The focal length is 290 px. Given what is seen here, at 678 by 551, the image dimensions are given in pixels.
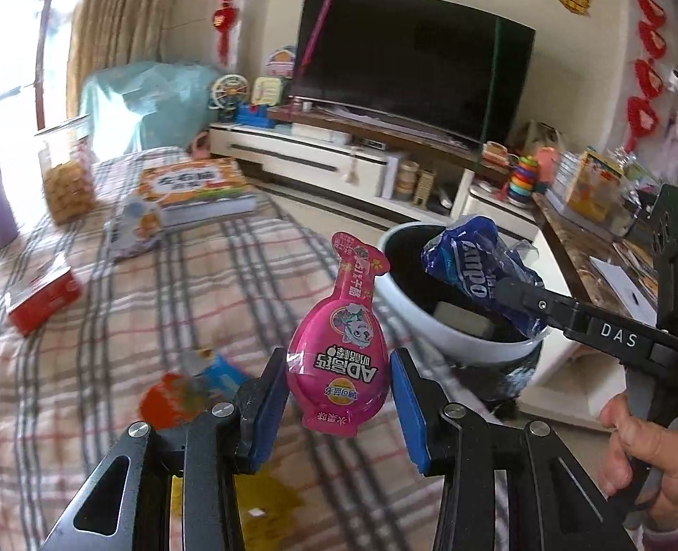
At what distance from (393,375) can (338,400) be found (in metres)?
0.02

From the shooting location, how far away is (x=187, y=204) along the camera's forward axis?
31.2 centimetres

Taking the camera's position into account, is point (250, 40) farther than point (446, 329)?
Yes

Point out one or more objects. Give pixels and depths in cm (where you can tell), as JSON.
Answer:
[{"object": "red box", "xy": [42, 296]}, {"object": "book", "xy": [200, 196], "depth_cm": 33.4}, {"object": "checked tablecloth", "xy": [90, 373]}, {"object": "small bag", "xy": [133, 229], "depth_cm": 24.5}, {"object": "blue wrapper", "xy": [477, 267], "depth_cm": 17.8}, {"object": "cookie jar", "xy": [69, 177]}]

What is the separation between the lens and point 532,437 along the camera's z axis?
5.7 cm

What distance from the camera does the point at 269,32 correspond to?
1.46 metres

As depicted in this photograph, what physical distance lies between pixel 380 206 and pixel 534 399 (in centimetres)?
112.0

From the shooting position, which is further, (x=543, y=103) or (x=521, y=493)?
(x=543, y=103)

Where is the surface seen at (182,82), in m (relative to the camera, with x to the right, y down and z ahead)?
(-1.005, -1.252, 1.406)

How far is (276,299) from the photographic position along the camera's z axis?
0.24 m

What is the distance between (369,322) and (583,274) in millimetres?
629

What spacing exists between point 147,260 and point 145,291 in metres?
0.04

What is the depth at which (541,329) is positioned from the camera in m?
0.17

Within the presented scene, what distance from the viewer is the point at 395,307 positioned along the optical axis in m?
0.24

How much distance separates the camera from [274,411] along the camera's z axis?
0.09 m

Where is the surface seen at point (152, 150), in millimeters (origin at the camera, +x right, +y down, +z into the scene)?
(-425, -287, 530)

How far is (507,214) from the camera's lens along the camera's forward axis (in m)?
1.16

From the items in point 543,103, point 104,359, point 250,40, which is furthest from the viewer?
point 250,40
